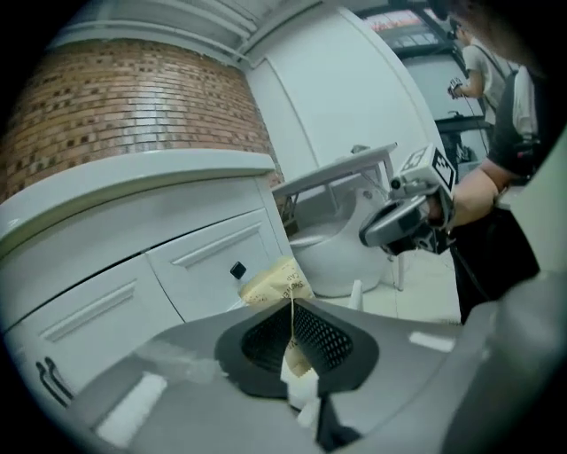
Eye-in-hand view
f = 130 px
Question: is the spot at pixel (x=281, y=142) nearer to camera compared to the packet at (x=276, y=286)
Answer: No

Question: is the spot at pixel (x=233, y=187) nearer to camera compared to the spot at pixel (x=326, y=110)
Answer: Yes

Question: is the spot at pixel (x=326, y=142) nearer to camera compared to the spot at pixel (x=405, y=213)
Answer: No

Question: is the spot at pixel (x=306, y=313) nearer to camera compared to the spot at pixel (x=281, y=105)
Answer: Yes

Question: How far are the packet at (x=276, y=286) and the spot at pixel (x=281, y=142) from each other? Measure in centimeters. Round it.
Answer: 129 cm

Question: I want to know how far the spot at pixel (x=326, y=110) is from the spot at pixel (x=281, y=105). Measure in centimeters. Round it.
Answer: 42 cm

